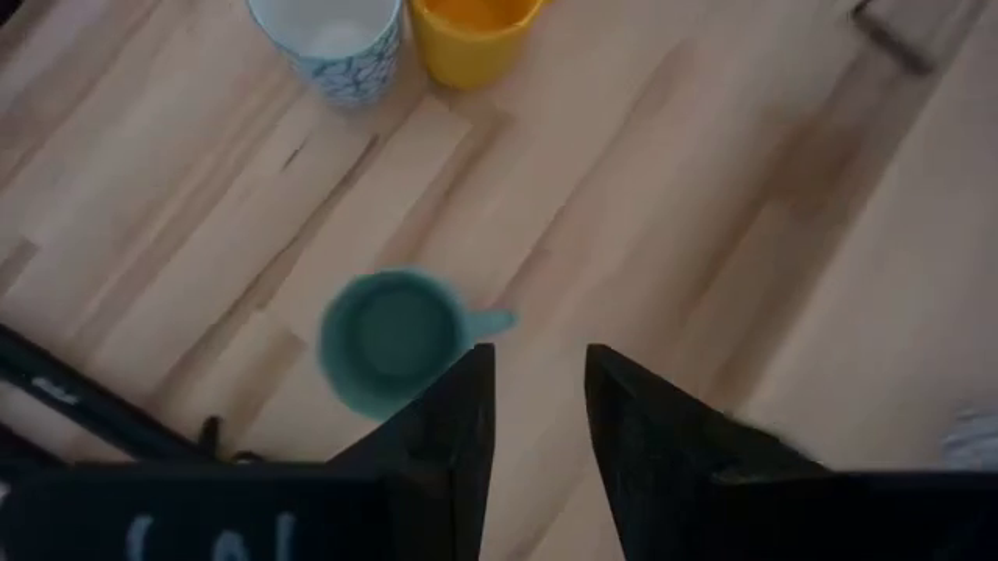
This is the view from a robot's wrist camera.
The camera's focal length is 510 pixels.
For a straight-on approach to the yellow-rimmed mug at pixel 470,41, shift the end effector 3.0 centimeters to the left and 8.9 centimeters up.
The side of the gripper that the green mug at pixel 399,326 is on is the left.
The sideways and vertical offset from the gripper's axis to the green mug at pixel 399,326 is 8.8 centimeters to the left and 10.3 centimeters down.
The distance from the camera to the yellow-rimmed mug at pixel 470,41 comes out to 29.4 centimeters.
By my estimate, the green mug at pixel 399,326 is 37.9 centimeters from the camera.
